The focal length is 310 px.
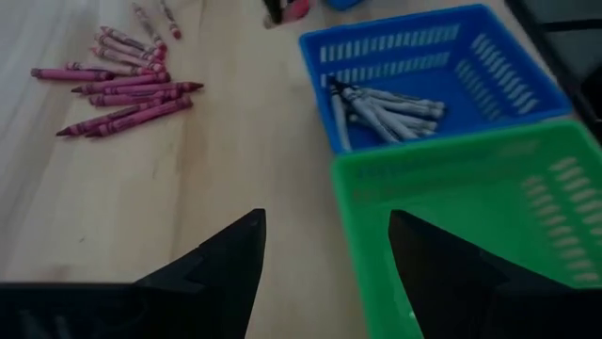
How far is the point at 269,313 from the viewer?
187 mm

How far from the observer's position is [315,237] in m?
0.210

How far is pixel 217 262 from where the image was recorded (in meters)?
0.066

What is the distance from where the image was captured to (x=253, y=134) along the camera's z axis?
0.832 feet

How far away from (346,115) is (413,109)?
5.5cm

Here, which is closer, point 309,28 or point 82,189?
point 82,189

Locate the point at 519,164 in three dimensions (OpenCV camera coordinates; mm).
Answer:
(147, -5, 205)

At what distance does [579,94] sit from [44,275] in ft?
1.397

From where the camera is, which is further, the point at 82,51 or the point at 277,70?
the point at 82,51

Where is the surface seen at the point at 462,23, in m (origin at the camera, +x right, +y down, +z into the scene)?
(0.128, -0.120, 0.242)

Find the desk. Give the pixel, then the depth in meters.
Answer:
(187, 197), 0.227 meters

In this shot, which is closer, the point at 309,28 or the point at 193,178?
the point at 193,178

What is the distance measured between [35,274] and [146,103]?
0.492ft

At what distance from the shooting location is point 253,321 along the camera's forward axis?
185 millimetres

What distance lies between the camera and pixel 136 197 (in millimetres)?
228

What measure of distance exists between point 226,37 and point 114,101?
126 mm

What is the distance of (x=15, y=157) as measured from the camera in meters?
0.249

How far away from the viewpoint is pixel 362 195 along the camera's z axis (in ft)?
0.663
